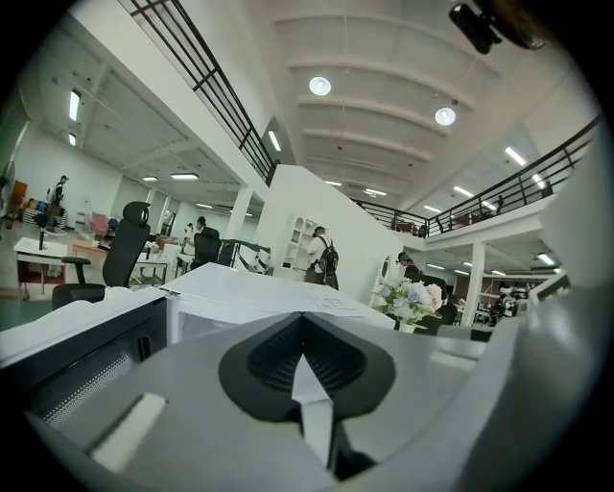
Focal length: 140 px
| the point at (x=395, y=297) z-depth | 37.6 centimetres. |
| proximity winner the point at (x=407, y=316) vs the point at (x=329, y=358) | The point at (x=329, y=358). |
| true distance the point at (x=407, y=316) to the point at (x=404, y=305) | 3.5 centimetres. |
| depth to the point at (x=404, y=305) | 34.0 centimetres. |
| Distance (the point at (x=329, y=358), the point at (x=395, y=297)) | 40.6 centimetres. |
